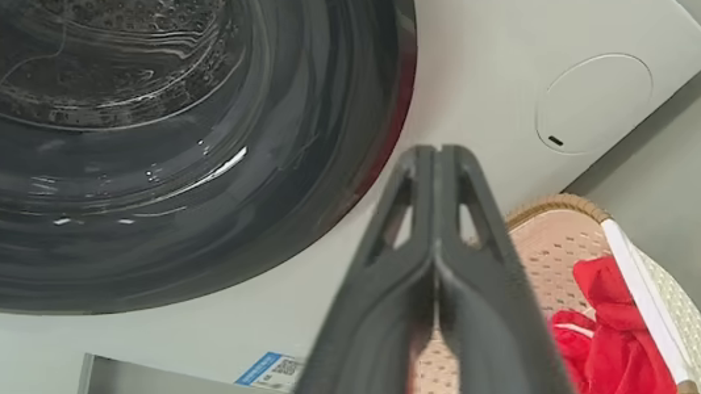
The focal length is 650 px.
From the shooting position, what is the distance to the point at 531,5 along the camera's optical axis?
1.539ft

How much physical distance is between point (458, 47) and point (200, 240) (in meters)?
0.262

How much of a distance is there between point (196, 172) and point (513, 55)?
0.269m

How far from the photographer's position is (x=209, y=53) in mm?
509

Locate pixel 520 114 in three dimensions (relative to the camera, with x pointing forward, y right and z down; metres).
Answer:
(0.537, 0.144, -0.070)

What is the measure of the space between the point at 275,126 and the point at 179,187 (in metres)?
0.105

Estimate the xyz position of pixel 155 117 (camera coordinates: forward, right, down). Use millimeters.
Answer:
(549, -153, -64)

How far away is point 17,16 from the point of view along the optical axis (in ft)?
1.603

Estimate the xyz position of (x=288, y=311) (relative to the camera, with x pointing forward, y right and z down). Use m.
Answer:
(0.673, -0.058, 0.114)

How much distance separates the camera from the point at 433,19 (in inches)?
18.37

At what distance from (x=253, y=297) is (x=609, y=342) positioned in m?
0.335

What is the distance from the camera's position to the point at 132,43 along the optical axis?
513 millimetres

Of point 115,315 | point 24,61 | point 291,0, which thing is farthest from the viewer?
point 115,315

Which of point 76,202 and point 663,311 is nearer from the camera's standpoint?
point 663,311

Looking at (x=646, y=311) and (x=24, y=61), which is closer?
(x=646, y=311)

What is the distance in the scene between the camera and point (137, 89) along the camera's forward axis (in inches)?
21.16

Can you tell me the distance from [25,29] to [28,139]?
97mm

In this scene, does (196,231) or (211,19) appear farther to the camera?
(196,231)

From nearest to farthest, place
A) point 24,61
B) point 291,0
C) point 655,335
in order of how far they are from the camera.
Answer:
1. point 655,335
2. point 291,0
3. point 24,61

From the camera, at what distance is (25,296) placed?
1.926 ft

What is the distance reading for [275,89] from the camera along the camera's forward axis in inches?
19.27

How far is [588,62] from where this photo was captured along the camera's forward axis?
50.8 cm

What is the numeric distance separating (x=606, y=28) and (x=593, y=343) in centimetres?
25.1
